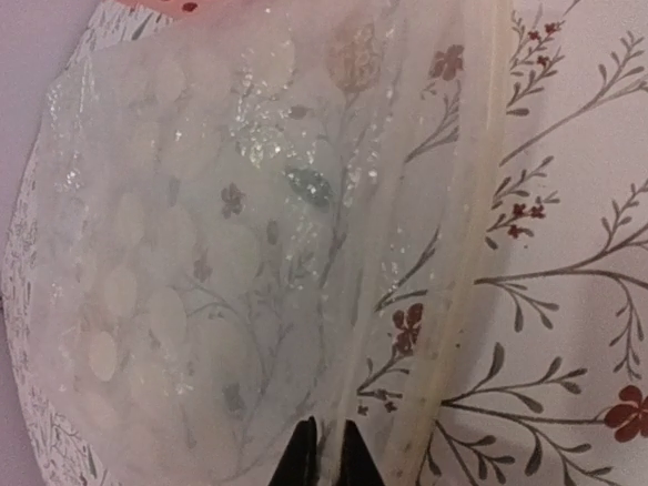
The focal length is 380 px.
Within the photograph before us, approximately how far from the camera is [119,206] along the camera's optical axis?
0.741 feet

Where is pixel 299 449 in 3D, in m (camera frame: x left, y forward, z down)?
(0.006, 0.076, 0.046)

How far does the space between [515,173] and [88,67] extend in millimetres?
413

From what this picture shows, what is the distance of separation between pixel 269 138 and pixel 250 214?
0.033m

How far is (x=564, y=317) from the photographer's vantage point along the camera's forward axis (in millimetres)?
88

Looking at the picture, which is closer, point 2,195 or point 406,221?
point 406,221

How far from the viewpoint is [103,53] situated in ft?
0.970

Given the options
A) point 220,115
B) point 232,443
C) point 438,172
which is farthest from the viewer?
point 220,115

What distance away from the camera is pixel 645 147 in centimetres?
7.7

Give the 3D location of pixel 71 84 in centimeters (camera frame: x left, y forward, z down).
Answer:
(29.6, 35.0, -18.6)

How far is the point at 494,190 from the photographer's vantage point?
102 millimetres

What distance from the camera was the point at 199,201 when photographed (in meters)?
0.174

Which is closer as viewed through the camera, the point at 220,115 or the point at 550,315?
the point at 550,315

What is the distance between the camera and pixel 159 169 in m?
0.199

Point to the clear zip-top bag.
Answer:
[219, 261]

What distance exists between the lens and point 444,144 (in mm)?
111

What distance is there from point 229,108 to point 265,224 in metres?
0.064

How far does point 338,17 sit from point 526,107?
86mm
